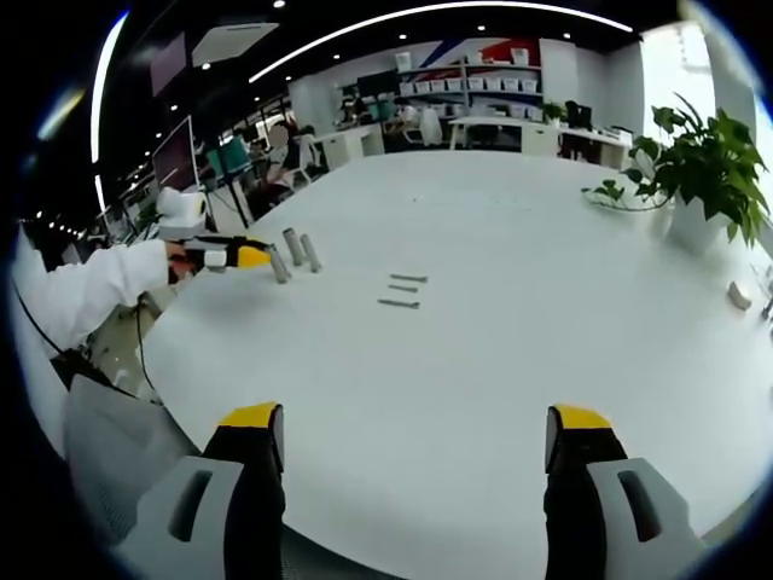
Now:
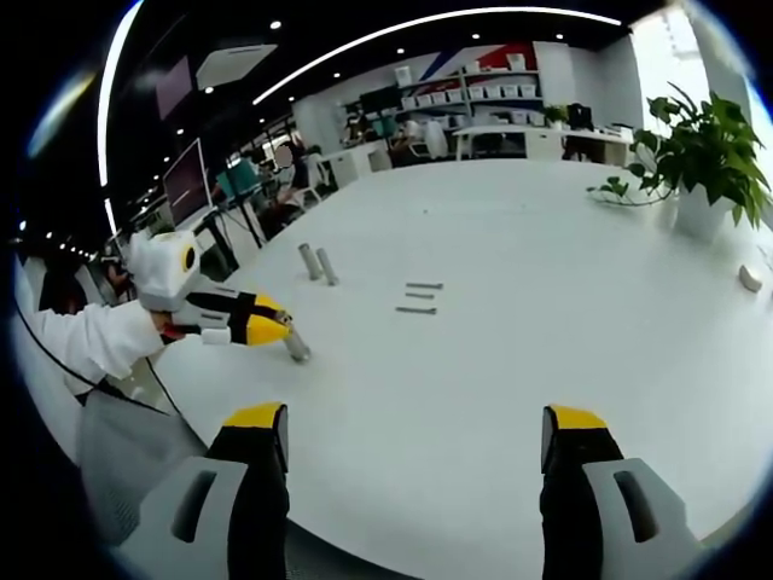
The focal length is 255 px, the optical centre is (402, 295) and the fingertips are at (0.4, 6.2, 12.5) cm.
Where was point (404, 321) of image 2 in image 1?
[388, 314]
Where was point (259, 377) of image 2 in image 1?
[243, 366]
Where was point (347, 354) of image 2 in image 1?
[329, 345]
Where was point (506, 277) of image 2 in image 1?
[494, 274]
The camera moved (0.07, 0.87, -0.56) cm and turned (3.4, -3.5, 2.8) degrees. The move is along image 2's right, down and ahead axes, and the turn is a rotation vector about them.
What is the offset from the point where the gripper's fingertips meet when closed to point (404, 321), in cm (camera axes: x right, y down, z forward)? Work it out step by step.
In image 1: (388, 314)
Lens distortion: small
Corrected for the turn = (388, 314) rotated by (-3.4, 3.5, -2.8) degrees = (405, 330)
Shift in y = 330 - 321 = 9 px, too small to triangulate
Depth: about 30.3 cm
Right of the camera = (x - centre x) * depth / focal length = (404 - 402) * 30.3 / 255 = 0.2 cm
Down from the camera = (y - centre y) * depth / focal length = (321 - 295) * 30.3 / 255 = 3.1 cm
Offset = (right, down, depth) - fingertips = (0.2, 3.1, 30.3) - (0.4, 6.2, 12.5) = (-0.2, -3.1, 17.8) cm
Is that point where the fingertips would close? no
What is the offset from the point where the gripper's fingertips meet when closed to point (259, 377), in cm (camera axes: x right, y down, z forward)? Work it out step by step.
In image 1: (243, 366)
Lens distortion: significant, but it mostly cancels in the depth
Corrected for the turn = (243, 366) rotated by (-3.4, 3.5, -2.8) degrees = (265, 387)
Shift in y = 387 - 377 = 10 px
Pixels from centre = 387 - 295 = 92 px
Depth = (focal length * move down - pixels from centre * move ahead) / shift = (255 * 0.87 - 92 * (-0.56)) / 10 = (221.85 - (-51.52)) / 10 = 273.37 / 10 = 27.3 cm
Right of the camera: about -18.1 cm
Down from the camera: about 10.4 cm
Offset = (right, down, depth) - fingertips = (-18.1, 10.4, 27.3) - (0.4, 6.2, 12.5) = (-18.5, 4.2, 14.8) cm
Is that point where the fingertips would close? no
